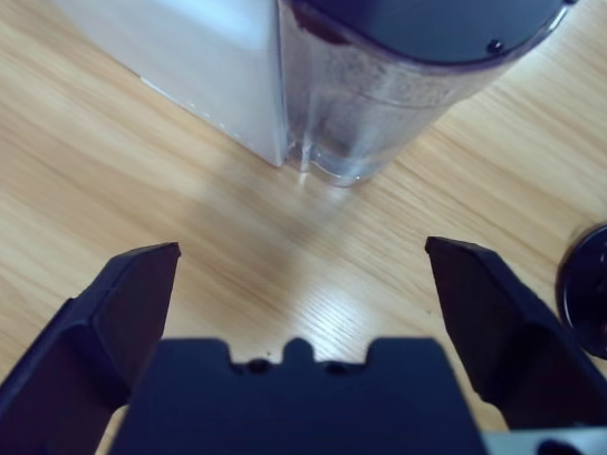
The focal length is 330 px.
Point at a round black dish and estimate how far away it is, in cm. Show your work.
Pixel: (606, 292)
Edges: (600, 224), (600, 357)
Size in pixels = 357 - 224 = 133 px
True size ≈ 10.4 cm
Distance = focal length × true size / size in pixels = 330 × 10.4 / 133 = 25.8 cm
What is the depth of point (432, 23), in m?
0.087
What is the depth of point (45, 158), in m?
0.252
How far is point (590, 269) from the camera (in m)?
0.254
